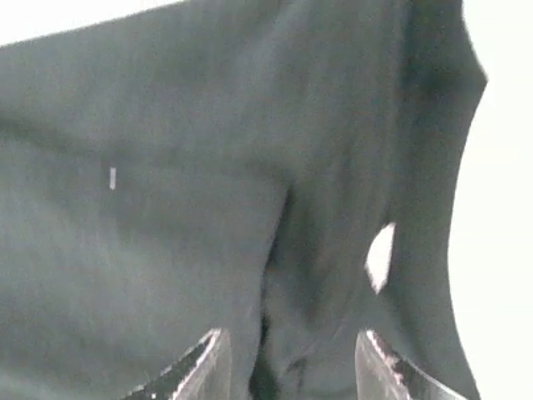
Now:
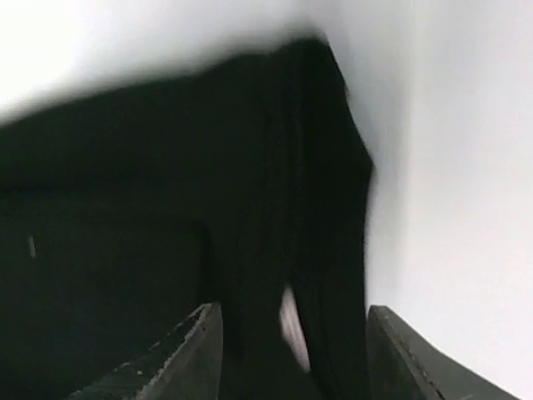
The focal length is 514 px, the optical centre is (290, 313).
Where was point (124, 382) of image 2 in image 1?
on the gripper
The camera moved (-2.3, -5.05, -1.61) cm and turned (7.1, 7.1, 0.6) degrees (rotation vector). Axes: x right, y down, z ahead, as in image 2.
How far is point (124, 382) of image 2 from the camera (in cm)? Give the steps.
In image 1: it moves with the camera, so can't triangulate
Depth by eye ≈ 9.2 cm
